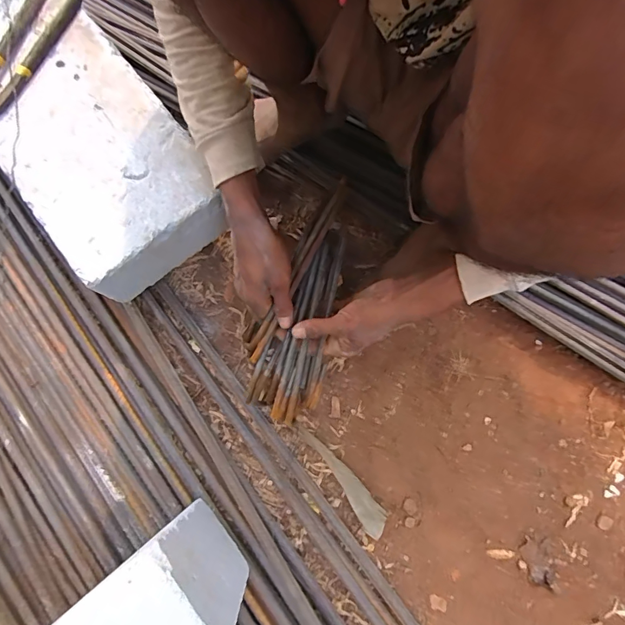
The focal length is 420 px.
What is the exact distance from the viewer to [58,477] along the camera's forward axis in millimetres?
514

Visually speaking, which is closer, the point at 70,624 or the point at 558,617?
the point at 70,624

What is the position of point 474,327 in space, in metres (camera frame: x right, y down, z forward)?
(0.231, 0.021, 0.602)

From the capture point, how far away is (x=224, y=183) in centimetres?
42.0

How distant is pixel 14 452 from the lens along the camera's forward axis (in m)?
0.525

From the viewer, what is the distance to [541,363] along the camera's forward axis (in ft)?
1.950

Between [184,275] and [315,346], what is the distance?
0.796 feet

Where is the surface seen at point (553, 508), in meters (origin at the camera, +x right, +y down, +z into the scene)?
(0.316, 0.258, 0.557)

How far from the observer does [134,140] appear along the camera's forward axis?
0.491 metres

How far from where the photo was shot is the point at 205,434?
20.68 inches

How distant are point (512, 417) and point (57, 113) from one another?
2.299 feet

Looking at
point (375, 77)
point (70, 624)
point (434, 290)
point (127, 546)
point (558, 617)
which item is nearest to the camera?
point (70, 624)

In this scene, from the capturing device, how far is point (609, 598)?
0.544m

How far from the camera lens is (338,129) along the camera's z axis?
59.4cm

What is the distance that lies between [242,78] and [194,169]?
0.115 metres

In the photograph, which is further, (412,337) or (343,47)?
(412,337)

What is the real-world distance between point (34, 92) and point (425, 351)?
59.6 centimetres

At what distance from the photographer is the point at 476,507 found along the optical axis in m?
0.561

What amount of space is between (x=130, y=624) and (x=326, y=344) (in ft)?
1.012

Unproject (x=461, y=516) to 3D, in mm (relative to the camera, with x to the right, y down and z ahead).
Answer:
(198, 271, 559)

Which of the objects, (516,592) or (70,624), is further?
(516,592)

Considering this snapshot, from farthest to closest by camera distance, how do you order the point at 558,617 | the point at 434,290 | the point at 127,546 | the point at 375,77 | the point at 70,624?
1. the point at 558,617
2. the point at 127,546
3. the point at 434,290
4. the point at 375,77
5. the point at 70,624

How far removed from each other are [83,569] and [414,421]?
45.9cm
